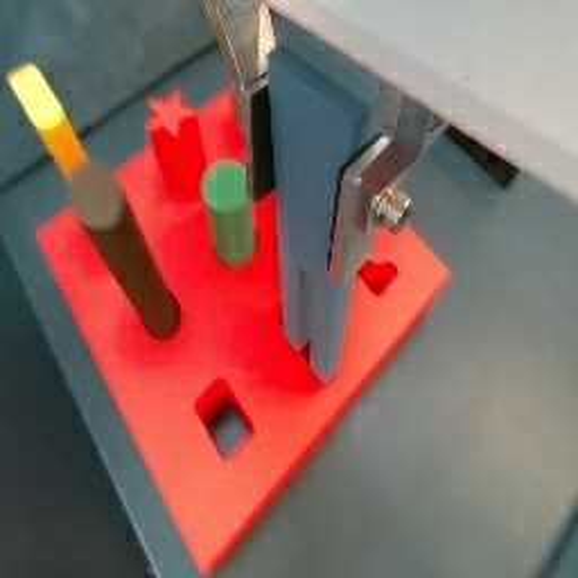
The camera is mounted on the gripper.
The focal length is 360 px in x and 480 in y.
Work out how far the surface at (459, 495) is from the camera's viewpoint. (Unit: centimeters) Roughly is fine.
26 cm

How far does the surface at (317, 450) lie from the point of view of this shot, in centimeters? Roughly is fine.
27 cm

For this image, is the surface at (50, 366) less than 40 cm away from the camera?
Yes

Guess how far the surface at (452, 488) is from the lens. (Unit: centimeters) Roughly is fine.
26 cm

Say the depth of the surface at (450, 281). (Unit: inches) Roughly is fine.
13 in

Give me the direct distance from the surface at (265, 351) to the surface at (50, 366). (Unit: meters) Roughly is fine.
0.18 m

